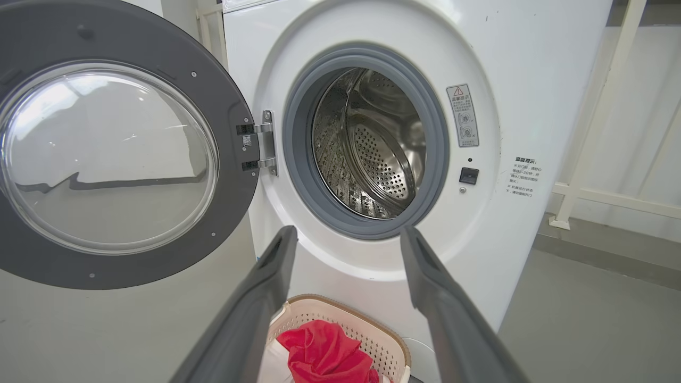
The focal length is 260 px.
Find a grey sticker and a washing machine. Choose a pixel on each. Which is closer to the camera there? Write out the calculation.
Grey sticker: at (462, 115), depth ≈ 34.9 cm
Washing machine: at (511, 64), depth ≈ 28.7 cm
Compare the depths: 28.7 < 34.9
Answer: washing machine
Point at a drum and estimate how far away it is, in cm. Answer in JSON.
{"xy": [372, 148], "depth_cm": 86.0}
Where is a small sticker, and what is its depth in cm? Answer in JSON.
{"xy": [247, 140], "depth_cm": 53.2}
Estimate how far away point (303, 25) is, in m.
0.436
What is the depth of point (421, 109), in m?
0.373
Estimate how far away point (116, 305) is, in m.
0.772
